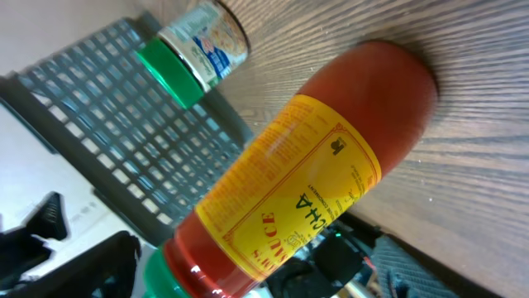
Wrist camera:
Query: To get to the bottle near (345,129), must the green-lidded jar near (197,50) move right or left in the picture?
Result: right
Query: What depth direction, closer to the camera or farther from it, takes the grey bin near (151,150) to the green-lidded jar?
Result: closer
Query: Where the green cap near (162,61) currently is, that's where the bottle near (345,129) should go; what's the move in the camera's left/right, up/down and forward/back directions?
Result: left by 115 mm, up by 63 mm, forward by 112 mm
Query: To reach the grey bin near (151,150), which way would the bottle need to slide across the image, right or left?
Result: left
